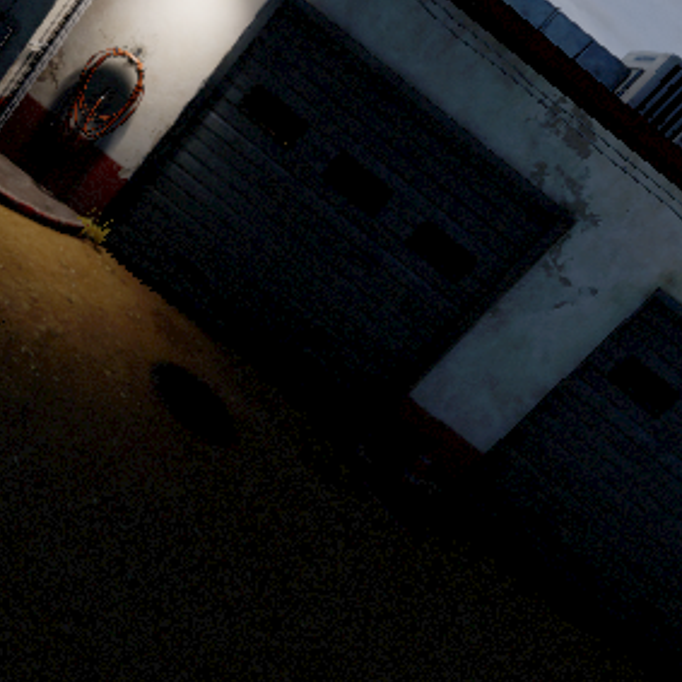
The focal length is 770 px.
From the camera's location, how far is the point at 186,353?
740cm

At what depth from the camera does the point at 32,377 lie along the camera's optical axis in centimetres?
516

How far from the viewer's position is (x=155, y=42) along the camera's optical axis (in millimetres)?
6864

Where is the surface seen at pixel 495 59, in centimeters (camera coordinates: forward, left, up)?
(722, -140, 261)

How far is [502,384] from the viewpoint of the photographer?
8.47 m

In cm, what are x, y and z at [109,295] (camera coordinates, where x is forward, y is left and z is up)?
(703, 217, 40)

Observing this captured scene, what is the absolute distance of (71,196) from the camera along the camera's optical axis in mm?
7366

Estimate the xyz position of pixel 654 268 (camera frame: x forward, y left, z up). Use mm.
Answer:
(8110, -2888, 757)

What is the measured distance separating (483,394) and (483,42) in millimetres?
3500

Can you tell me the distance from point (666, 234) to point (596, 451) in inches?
94.1

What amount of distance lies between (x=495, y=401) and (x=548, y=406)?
2.00 ft

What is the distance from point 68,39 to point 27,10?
3.08ft

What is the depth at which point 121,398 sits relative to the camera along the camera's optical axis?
5864mm

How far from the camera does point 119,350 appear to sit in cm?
640

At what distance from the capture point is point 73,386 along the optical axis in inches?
215

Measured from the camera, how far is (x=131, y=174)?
7337mm
